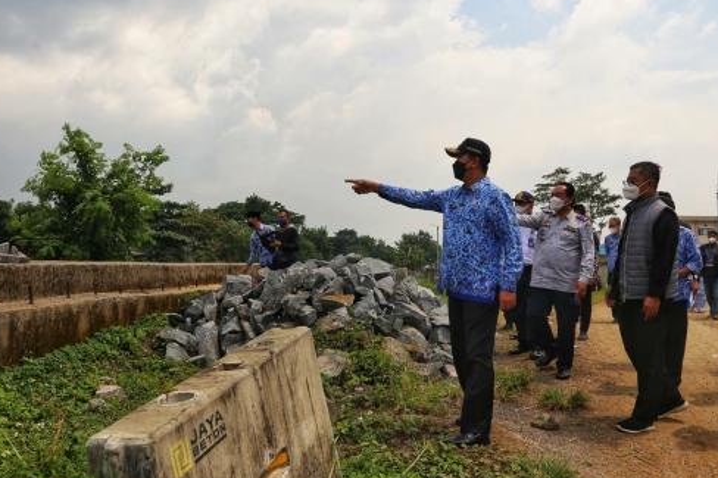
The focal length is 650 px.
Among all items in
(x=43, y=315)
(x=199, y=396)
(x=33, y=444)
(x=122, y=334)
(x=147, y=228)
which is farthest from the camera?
(x=147, y=228)

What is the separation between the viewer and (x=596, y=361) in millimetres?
7124

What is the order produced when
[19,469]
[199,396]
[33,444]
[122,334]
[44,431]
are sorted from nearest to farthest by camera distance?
[19,469]
[199,396]
[33,444]
[44,431]
[122,334]

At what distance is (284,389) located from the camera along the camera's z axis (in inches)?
112

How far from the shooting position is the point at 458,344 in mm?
4284

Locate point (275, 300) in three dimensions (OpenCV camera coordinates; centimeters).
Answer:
(-103, 77, 812)

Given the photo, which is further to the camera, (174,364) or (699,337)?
(699,337)

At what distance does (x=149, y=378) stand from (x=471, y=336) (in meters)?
3.82

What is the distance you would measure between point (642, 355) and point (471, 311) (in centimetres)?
144

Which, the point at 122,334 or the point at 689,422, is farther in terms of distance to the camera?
the point at 122,334

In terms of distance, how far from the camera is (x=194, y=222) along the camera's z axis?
4165cm

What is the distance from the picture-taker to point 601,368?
6782mm

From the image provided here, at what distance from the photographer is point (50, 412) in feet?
17.1

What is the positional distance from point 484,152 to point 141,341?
5.36 metres

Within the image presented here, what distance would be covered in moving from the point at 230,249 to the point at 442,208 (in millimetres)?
43040

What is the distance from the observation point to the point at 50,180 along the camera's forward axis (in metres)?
19.1

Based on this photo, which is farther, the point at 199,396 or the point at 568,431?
the point at 568,431

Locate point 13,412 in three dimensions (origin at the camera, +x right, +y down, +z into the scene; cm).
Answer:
(-259, 131, 497)

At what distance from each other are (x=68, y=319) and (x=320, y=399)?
181 inches

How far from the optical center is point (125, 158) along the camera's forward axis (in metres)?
20.7

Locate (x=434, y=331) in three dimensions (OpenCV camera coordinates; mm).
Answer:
(965, 1177, 8256)

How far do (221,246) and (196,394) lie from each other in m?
44.0

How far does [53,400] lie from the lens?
549 cm
